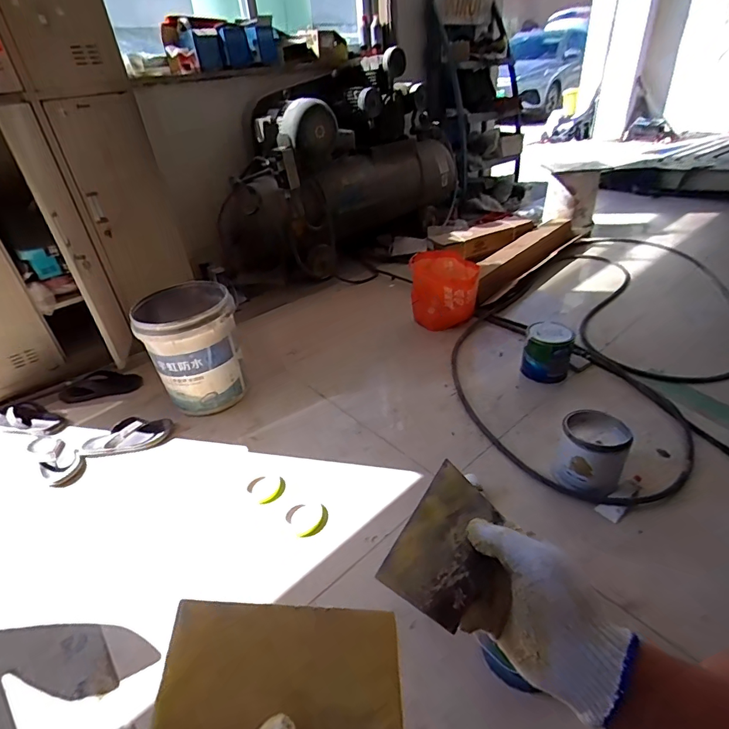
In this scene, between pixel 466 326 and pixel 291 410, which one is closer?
pixel 291 410

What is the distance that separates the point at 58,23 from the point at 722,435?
7.921 feet

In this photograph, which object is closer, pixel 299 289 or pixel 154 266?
pixel 154 266

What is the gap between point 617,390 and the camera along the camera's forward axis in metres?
1.438

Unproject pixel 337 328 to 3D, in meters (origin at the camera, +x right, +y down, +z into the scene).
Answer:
(-0.139, -0.188, 2.280)

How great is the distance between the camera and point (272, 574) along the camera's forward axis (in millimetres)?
1025

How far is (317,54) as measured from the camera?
2261mm

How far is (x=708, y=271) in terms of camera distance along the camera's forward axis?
7.476ft

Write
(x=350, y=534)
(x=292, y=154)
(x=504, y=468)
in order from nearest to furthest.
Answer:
(x=350, y=534)
(x=504, y=468)
(x=292, y=154)

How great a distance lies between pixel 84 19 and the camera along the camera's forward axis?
1.374 meters

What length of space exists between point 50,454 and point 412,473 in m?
1.126

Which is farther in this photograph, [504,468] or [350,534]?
[504,468]

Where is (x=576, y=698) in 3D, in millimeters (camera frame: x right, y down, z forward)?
(155, 244, 319)

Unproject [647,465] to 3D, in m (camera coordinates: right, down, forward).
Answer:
(0.819, 0.291, 1.269)

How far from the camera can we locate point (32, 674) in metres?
0.875

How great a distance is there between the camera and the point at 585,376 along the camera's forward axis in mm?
1485

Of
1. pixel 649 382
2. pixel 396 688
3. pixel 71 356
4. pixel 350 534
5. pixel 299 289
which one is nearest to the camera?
pixel 396 688

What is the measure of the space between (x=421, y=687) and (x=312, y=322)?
1.764 metres

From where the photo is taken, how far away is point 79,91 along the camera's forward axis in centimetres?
146.3

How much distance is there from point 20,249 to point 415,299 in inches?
57.70

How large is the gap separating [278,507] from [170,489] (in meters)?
0.336

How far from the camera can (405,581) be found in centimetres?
35.8

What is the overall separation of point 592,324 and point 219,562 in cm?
168.2
